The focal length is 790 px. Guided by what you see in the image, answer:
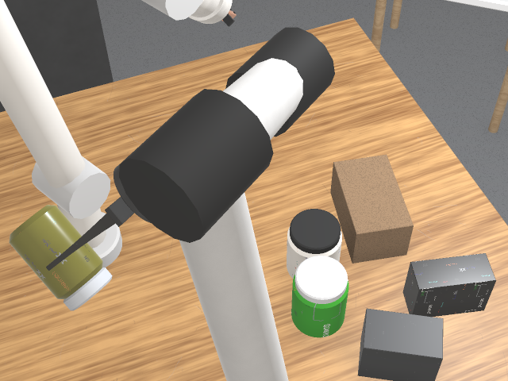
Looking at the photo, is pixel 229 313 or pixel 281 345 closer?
pixel 229 313

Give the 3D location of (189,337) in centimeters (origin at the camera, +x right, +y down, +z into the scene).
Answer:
(-9.6, 21.9, 117.2)

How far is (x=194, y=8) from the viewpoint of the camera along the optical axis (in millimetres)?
1014

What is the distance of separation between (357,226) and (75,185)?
0.423 meters

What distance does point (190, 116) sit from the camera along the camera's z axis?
0.504 metres

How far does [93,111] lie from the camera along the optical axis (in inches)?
58.04

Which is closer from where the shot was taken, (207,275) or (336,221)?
(207,275)

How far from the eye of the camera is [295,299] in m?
1.122

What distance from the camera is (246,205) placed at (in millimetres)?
545

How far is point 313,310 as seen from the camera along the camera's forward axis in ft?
3.625

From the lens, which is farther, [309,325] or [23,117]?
[309,325]

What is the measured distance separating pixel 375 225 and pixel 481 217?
220 mm

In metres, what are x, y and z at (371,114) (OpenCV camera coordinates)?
(0.217, -0.140, 1.458)

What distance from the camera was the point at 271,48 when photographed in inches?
27.86

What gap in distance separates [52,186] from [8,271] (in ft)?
0.710

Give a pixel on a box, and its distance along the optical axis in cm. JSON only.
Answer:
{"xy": [400, 346], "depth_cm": 106.4}

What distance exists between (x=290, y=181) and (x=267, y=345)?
2.412 ft

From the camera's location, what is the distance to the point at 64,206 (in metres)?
1.116
